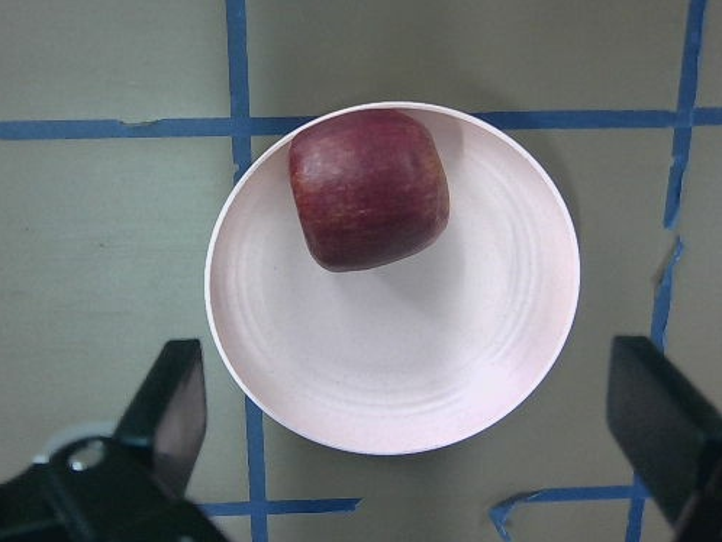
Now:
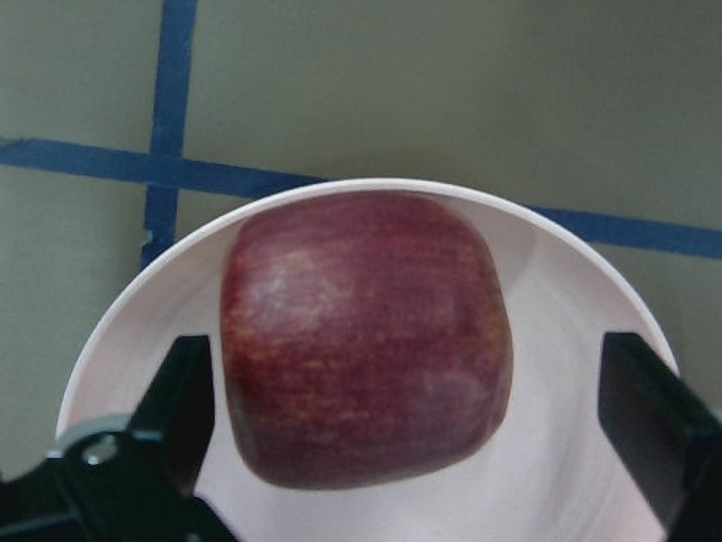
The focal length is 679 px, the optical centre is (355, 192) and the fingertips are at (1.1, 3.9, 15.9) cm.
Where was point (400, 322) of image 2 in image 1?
[380, 162]
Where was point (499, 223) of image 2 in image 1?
[436, 120]
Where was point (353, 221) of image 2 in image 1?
[350, 121]
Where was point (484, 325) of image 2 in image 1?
[425, 161]
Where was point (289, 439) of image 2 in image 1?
[334, 229]
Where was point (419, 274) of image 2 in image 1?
[387, 140]
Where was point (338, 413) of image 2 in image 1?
[356, 211]
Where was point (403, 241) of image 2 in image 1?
[377, 126]
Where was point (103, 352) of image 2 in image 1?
[223, 234]
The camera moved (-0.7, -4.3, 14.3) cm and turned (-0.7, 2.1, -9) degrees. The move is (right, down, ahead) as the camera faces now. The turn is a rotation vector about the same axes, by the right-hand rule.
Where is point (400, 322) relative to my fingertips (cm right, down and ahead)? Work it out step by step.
In image 1: (380, 162)
Lens distortion: small
With the camera's turn undone = (380, 162) rotated by (0.7, -2.1, 9) degrees = (360, 156)
Shift in y = 156 − 322 = -166 px
Pixels from centre = 156 − 192 = -36 px
Depth = (focal length × move down − pixels from centre × move ahead) ÷ shift = (679 × (-4.3) − (-36) × 14.3) ÷ (-166) = (-2919.7 − (-514.8)) ÷ (-166) = -2404.9 ÷ (-166) = 14.5 cm
Right of the camera = (x − centre x) × depth ÷ focal length = (400 − 355) × 14.5 ÷ 679 = 1.0 cm
Down from the camera = (y − centre y) × depth ÷ focal length = (322 − 192) × 14.5 ÷ 679 = 2.8 cm
Offset = (right, down, depth) − fingertips = (1.0, 2.8, 14.5) − (1.1, 3.9, 15.9) = (-0.1, -1.1, -1.4) cm
Between the fingers? maybe
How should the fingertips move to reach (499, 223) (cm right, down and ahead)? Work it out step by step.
In image 1: (436, 120)
Lens distortion: small
With the camera's turn undone = (436, 120) rotated by (0.7, -2.1, 9) degrees = (422, 124)
Shift in y = 124 − 223 = -99 px
Pixels from centre = 124 − 192 = -68 px
Depth = (focal length × move down − pixels from centre × move ahead) ÷ shift = (679 × (-4.3) − (-68) × 14.3) ÷ (-99) = (-2919.7 − (-972.4)) ÷ (-99) = -1947.3 ÷ (-99) = 19.7 cm
Right of the camera = (x − centre x) × depth ÷ focal length = (499 − 355) × 19.7 ÷ 679 = 4.2 cm
Down from the camera = (y − centre y) × depth ÷ focal length = (223 − 192) × 19.7 ÷ 679 = 0.9 cm
Offset = (right, down, depth) − fingertips = (4.2, 0.9, 19.7) − (1.1, 3.9, 15.9) = (3.1, -3.0, 3.8) cm
Between the fingers? no
